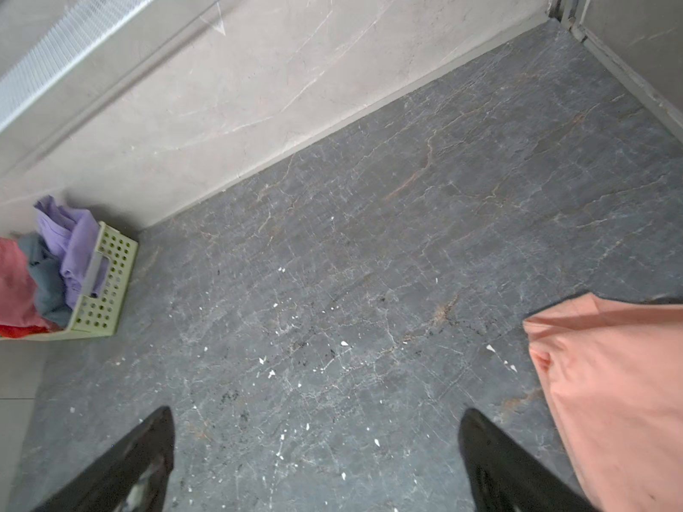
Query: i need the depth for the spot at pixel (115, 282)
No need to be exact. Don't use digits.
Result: twenty-one inches
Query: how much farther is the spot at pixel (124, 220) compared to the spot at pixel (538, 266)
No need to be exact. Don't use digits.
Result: eleven inches
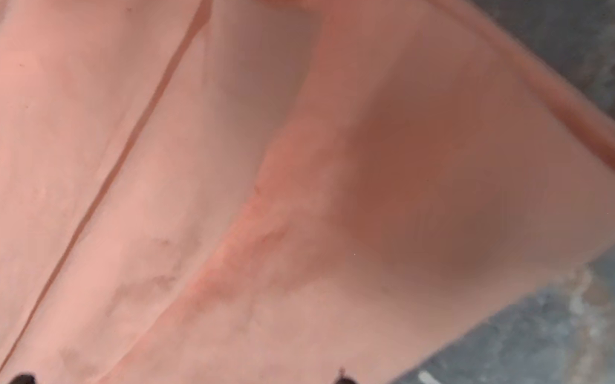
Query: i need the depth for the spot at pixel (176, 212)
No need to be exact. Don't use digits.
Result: six inches
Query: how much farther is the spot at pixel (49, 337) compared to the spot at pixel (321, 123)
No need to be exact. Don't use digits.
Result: three inches
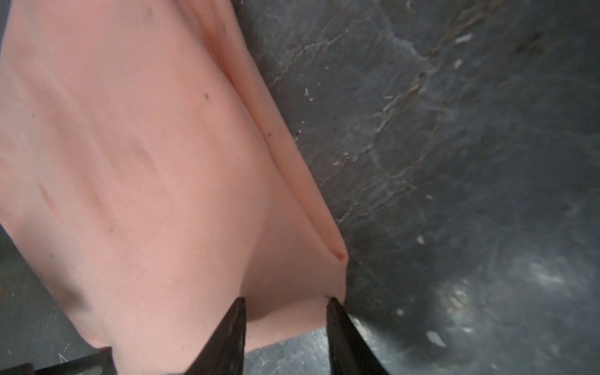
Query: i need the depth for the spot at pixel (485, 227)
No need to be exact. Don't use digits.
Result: three inches
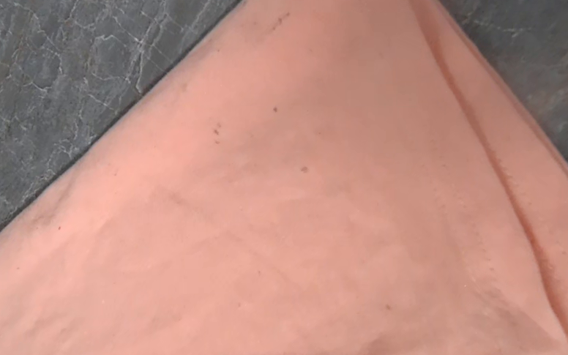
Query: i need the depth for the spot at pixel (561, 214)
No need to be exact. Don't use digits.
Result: six inches
